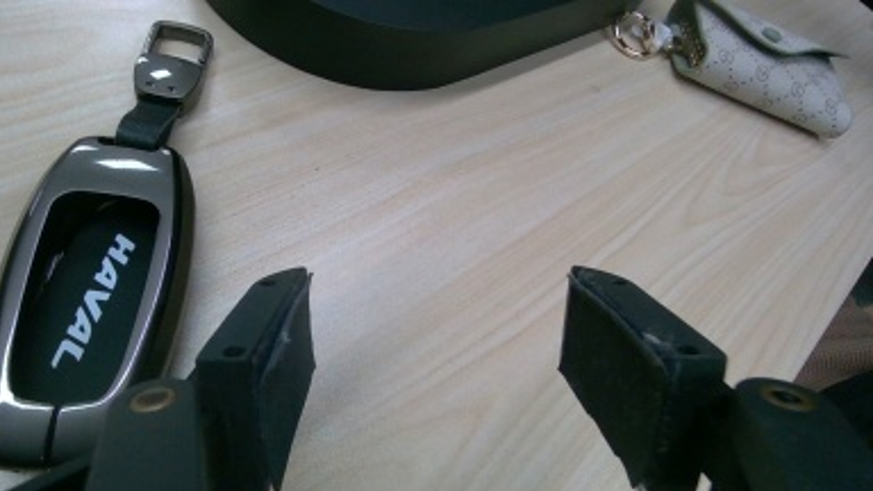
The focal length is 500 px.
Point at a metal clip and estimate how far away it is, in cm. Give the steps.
Position in the image: (169, 76)
Opposite edges: (139, 56), (203, 74)
Size in the image = sqrt((203 - 139)^2 + (74 - 56)^2) = 66 px
Physical size: about 2.1 cm
Depth = focal length * physical size / size in the image = 500 * 2.1 / 66 = 15.9 cm
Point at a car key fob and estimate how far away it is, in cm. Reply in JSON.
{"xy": [87, 292], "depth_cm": 12.0}
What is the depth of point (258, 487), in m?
0.072
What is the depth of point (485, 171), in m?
0.198
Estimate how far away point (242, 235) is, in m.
0.154
